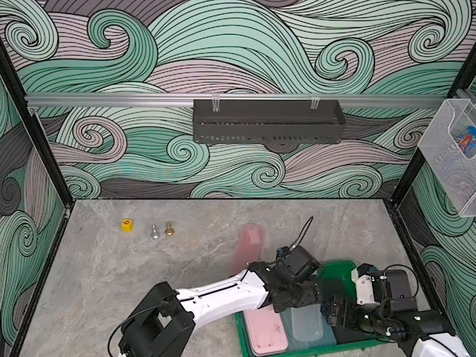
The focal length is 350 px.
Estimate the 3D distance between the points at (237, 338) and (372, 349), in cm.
35.2
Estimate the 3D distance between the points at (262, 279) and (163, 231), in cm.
57.1
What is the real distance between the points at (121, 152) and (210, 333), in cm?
64.6
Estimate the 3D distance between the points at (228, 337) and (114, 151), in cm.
68.6
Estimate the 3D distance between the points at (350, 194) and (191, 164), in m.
0.595
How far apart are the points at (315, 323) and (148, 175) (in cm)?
74.1
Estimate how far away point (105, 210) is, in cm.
120.8
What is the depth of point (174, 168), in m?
1.177
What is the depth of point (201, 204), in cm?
122.9
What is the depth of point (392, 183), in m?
1.219
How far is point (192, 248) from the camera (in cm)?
110.2
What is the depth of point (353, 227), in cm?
117.0
